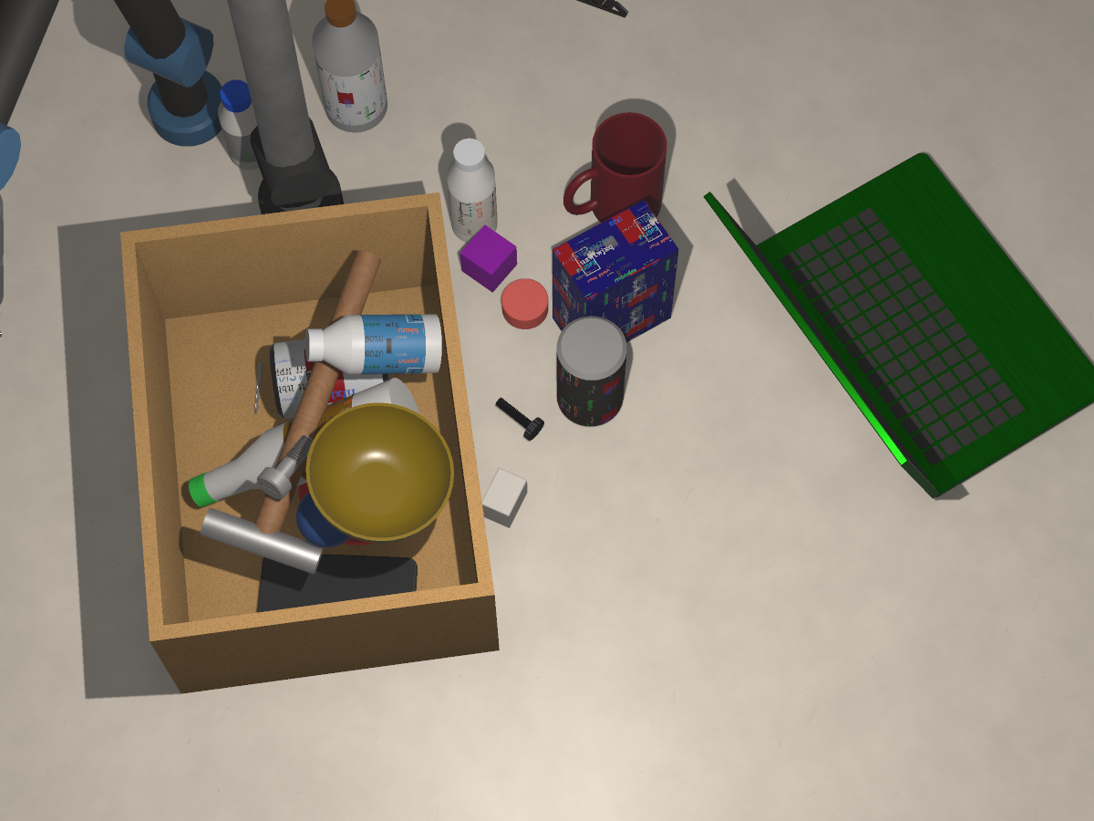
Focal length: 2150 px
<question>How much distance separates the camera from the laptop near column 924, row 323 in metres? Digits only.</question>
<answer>2.1</answer>
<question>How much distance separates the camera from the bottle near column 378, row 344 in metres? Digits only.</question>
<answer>2.0</answer>
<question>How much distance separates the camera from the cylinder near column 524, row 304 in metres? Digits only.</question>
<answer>2.1</answer>
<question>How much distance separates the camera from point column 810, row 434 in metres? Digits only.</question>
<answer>2.1</answer>
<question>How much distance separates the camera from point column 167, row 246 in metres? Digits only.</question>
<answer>2.0</answer>
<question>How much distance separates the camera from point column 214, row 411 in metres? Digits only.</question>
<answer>2.1</answer>
